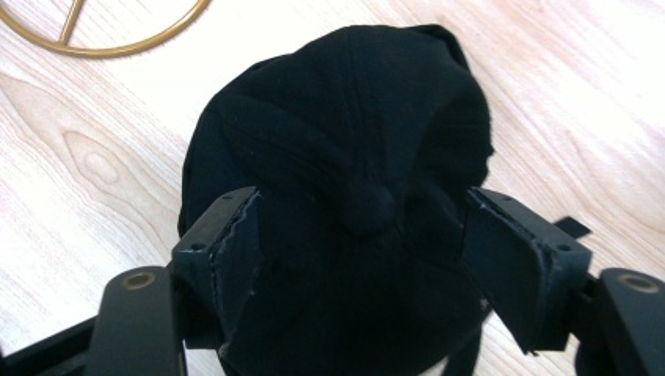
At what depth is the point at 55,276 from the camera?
0.199 metres

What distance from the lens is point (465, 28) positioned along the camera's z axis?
23.3 cm

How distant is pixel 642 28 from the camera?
24.1 cm

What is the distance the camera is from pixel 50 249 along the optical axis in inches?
7.88

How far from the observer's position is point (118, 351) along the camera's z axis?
0.048 meters

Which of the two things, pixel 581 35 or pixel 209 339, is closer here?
pixel 209 339

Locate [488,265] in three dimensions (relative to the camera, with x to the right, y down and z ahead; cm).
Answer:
(4.0, 2.0, 8.6)

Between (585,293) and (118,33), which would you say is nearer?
(585,293)

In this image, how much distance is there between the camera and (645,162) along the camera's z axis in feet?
0.760

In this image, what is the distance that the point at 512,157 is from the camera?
0.741 ft

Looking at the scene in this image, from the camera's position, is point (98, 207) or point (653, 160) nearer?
point (98, 207)

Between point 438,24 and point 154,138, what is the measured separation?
0.648ft

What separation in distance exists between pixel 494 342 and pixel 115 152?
26.7 centimetres

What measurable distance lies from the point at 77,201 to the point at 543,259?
0.239 metres

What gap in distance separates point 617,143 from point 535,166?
0.062 m

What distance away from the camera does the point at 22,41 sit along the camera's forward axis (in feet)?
0.695

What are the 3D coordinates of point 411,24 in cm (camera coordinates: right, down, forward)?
(5.4, -11.1, 23.1)
